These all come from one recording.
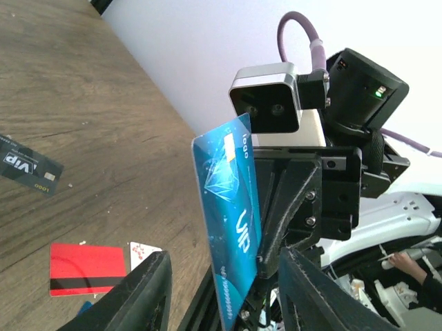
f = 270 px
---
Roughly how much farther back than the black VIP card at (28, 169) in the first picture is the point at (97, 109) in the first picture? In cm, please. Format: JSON {"estimate_cm": 16.7}
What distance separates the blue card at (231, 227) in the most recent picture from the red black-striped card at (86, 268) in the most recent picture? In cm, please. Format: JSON {"estimate_cm": 24.9}
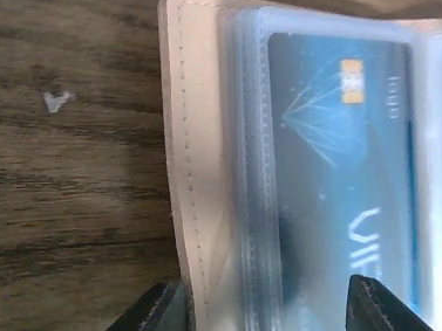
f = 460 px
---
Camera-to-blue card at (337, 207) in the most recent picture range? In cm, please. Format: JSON {"estimate_cm": 11.0}
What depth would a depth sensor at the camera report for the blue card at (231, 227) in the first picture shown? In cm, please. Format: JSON {"estimate_cm": 11.5}
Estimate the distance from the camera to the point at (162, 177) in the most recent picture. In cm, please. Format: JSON {"estimate_cm": 11.2}
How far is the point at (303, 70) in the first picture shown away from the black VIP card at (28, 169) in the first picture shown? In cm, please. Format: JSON {"estimate_cm": 61.3}
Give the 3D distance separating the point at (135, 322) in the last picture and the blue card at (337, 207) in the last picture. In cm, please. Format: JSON {"estimate_cm": 5.6}
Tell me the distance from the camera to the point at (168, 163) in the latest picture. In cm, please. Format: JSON {"estimate_cm": 10.5}
